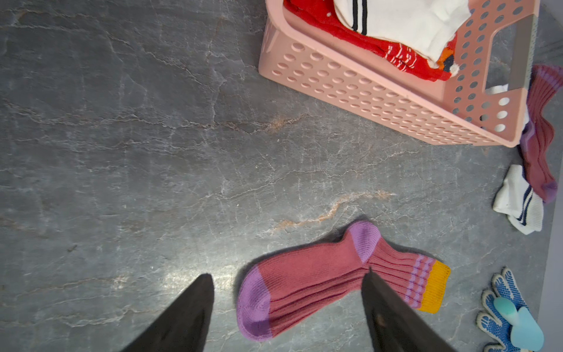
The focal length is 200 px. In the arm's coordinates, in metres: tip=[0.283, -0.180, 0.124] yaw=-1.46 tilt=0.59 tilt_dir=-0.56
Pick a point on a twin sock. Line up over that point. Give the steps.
Twin sock: at (300, 280)
Spot straight below the gripper: (241, 226)
Gap right in the picture ≈ 0.063 m
Gap up in the picture ≈ -0.061 m
Picture right, in the arm's axes = (cos(yaw), sin(yaw)) = (cos(-1.46), sin(-1.46)) = (0.111, -0.994)
Picture up, in the arm's axes = (-sin(yaw), cos(yaw)) = (0.994, 0.111)
Move = gap right × picture right + gap up × picture up = 0.063 × (0.111, -0.994) + (-0.061) × (0.994, 0.111) = (-0.054, -0.069) m
Goal = tip + move = (0.283, -0.180) + (-0.054, -0.069) = (0.229, -0.249) m
Length of the move = √((-0.054)² + (-0.069)²) = 0.088 m
Lined up to begin with (within 0.02 m)? 0.088 ≥ 0.02, so no
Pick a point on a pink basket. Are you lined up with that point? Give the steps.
Pink basket: at (444, 113)
Spot straight below the gripper: (241, 226)
Gap right in the picture ≈ 0.161 m
Gap up in the picture ≈ 0.099 m
Picture right, in the arm's axes = (cos(yaw), sin(yaw)) = (cos(-1.46), sin(-1.46)) = (0.111, -0.994)
Picture up, in the arm's axes = (-sin(yaw), cos(yaw)) = (0.994, 0.111)
Move = gap right × picture right + gap up × picture up = 0.161 × (0.111, -0.994) + 0.099 × (0.994, 0.111) = (0.116, -0.149) m
Goal = tip + move = (0.283, -0.180) + (0.116, -0.149) = (0.399, -0.329) m
Length of the move = √(0.116² + (-0.149)²) = 0.189 m
Lined up (within 0.02 m)? 0.189 ≥ 0.02, so no
